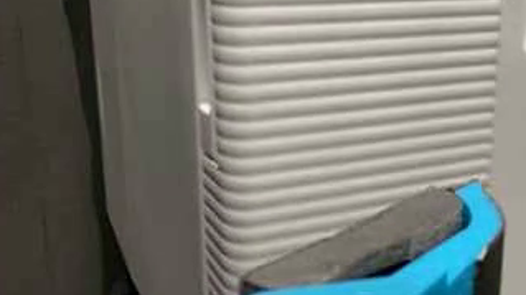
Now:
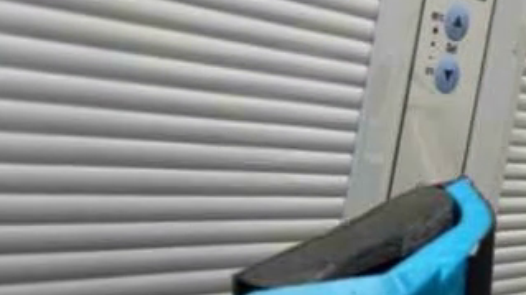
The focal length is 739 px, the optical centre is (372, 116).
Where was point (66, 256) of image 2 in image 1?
[315, 27]
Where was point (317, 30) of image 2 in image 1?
out of view
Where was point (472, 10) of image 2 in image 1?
out of view
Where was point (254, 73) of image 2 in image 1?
out of view
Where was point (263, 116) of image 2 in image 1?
out of view
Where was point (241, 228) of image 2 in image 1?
[426, 5]
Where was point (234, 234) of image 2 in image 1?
[422, 10]
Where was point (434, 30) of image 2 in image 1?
out of view
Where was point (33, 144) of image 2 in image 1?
out of view
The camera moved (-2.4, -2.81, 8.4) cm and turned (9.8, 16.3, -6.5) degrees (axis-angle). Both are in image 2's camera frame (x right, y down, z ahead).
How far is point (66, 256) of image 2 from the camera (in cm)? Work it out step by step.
Same point in image 1: (315, 27)
Lens distortion: small
Without the rotation = (315, 27) rotated by (-9.8, -16.3, 6.5) degrees = (98, 134)
Shift in y = 134 - 256 = -122 px
Pixels from centre = 134 - 116 = 18 px
Depth = (focal length * move down - pixels from centre * move ahead) / shift = (739 * (-2.81) - 18 * 8.4) / (-122) = (-2076.59 - 151.2) / (-122) = -2227.79 / (-122) = 18.3 cm
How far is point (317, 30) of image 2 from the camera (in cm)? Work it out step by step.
Same point in image 1: out of view, so can't triangulate
Depth by eye ~ 22.2 cm
